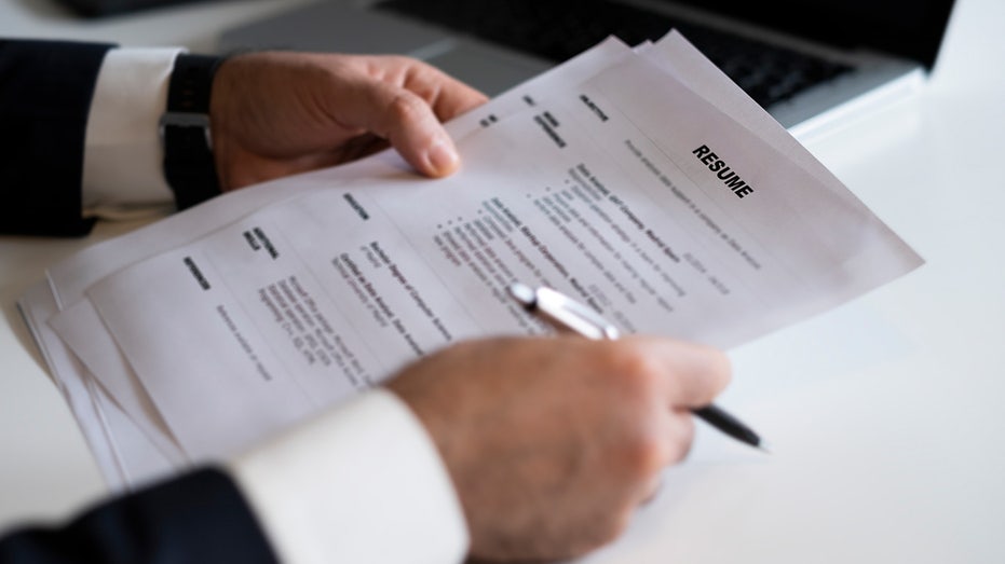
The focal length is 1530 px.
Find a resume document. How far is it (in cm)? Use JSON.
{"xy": [449, 259], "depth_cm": 58.1}
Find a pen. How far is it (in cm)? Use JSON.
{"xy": [605, 330], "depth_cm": 53.4}
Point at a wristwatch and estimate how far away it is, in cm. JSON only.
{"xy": [190, 131], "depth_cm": 68.5}
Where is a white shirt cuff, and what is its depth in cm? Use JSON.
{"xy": [127, 133], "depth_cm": 67.9}
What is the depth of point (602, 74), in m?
0.636
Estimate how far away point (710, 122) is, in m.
0.599
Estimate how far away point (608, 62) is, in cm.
64.2
